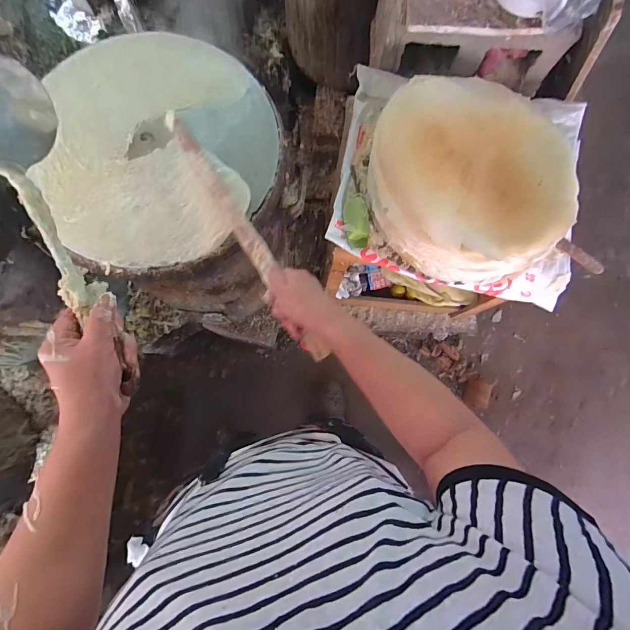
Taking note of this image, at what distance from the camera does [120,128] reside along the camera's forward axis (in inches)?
20.62

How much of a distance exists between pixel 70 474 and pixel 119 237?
319 mm

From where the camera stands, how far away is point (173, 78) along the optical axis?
0.530m

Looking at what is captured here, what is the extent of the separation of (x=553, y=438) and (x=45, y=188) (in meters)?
1.630

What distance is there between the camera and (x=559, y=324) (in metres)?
1.425

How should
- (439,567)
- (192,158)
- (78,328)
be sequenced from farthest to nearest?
(192,158)
(78,328)
(439,567)

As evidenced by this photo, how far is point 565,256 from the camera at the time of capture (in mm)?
727

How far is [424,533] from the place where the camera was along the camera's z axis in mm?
262

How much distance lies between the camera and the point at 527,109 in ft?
2.241

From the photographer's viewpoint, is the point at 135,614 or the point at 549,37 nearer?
the point at 135,614

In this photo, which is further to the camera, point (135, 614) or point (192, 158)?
point (192, 158)

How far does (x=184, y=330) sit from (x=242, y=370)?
278mm

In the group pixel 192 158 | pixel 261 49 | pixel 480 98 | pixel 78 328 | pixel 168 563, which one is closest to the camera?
pixel 168 563

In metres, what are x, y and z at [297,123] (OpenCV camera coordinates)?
(-0.063, -0.694, 1.321)

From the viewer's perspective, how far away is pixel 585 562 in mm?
206

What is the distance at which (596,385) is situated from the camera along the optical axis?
53.36 inches

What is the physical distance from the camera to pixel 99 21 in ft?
4.350

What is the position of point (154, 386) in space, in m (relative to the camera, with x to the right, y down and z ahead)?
(-0.619, 0.275, 1.399)

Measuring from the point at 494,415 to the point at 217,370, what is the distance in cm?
102.2

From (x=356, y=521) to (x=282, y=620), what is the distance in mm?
87

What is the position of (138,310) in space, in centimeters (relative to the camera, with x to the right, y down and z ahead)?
(-47.8, -1.2, 98.2)

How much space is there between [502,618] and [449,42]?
36.15 inches

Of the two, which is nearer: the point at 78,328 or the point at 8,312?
the point at 78,328
